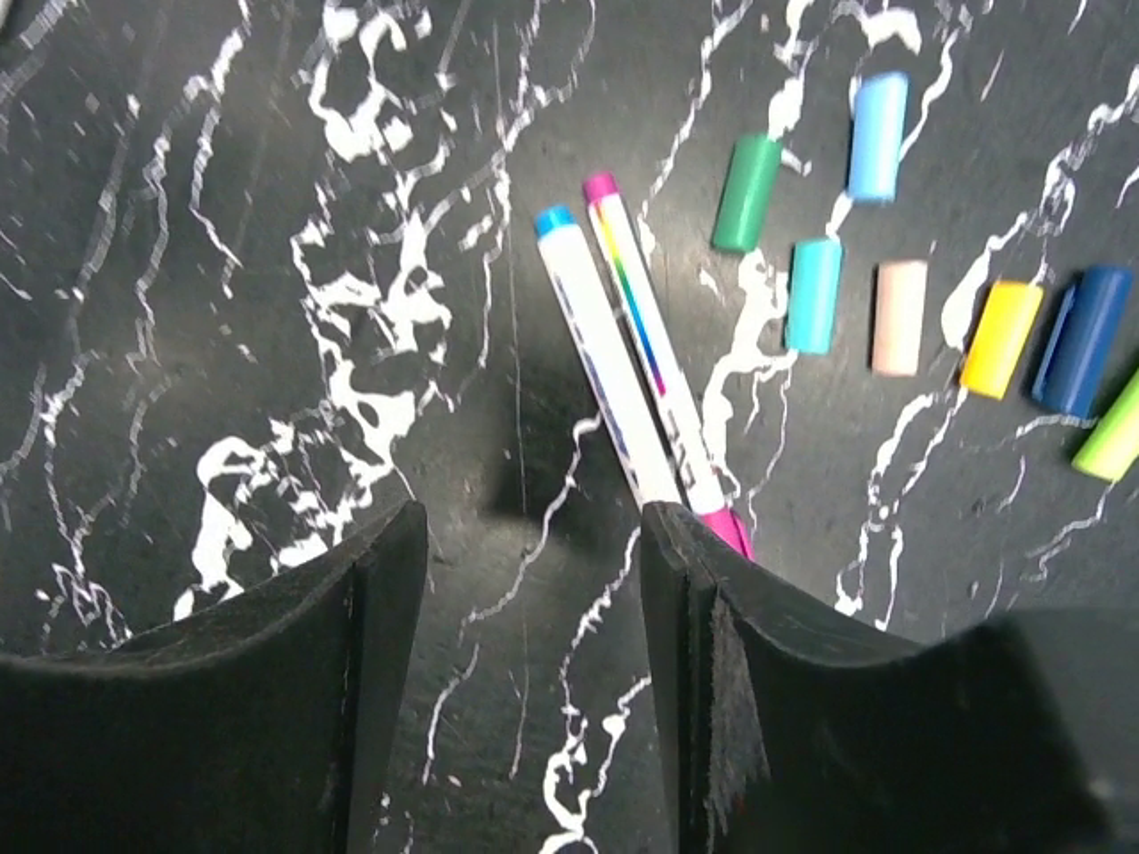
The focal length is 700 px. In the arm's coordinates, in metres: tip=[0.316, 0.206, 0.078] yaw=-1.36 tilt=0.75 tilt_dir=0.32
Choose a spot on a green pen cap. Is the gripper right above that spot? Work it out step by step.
Green pen cap: at (757, 155)
Going straight down, the gripper lands at: (560, 461)
Gap right in the picture ~ 0.054 m
Gap up in the picture ~ 0.086 m
Picture right, in the arm's axes = (cos(yaw), sin(yaw)) = (cos(-1.36), sin(-1.36)) = (0.209, -0.978)
Picture up, in the arm's axes = (-sin(yaw), cos(yaw)) = (0.978, 0.209)
Move = gap right * picture right + gap up * picture up = 0.054 * (0.209, -0.978) + 0.086 * (0.978, 0.209) = (0.095, -0.035) m
Goal = tip + move = (0.316, 0.206) + (0.095, -0.035) = (0.411, 0.171) m
Length of the move = sqrt(0.095**2 + (-0.035)**2) = 0.101 m
Lined up (within 0.02 m)? 0.101 >= 0.02, so no
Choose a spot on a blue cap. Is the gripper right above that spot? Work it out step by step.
Blue cap: at (1093, 303)
Going straight down, the gripper lands at: (560, 461)
Gap right in the picture ~ 0.147 m
Gap up in the picture ~ 0.047 m
Picture right, in the arm's axes = (cos(yaw), sin(yaw)) = (cos(-1.36), sin(-1.36)) = (0.209, -0.978)
Picture up, in the arm's axes = (-sin(yaw), cos(yaw)) = (0.978, 0.209)
Move = gap right * picture right + gap up * picture up = 0.147 * (0.209, -0.978) + 0.047 * (0.978, 0.209) = (0.077, -0.134) m
Goal = tip + move = (0.316, 0.206) + (0.077, -0.134) = (0.393, 0.072) m
Length of the move = sqrt(0.077**2 + (-0.134)**2) = 0.155 m
Lined up (within 0.02 m)? 0.155 >= 0.02, so no
